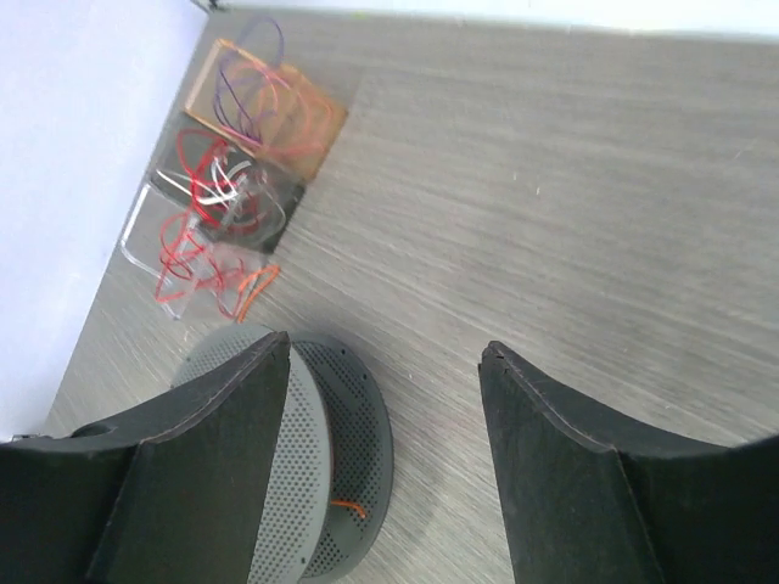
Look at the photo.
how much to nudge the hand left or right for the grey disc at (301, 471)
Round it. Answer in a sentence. Relative to the jaws, the side-to-side position of the grey disc at (301, 471) is 0.05 meters left.
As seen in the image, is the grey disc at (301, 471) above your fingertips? No.
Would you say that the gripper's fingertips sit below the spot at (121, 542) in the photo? No.
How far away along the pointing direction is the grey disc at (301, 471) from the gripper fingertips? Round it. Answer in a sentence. In the pointing direction, the distance still to close between the jaws and the grey disc at (301, 471) is 0.02 meters.
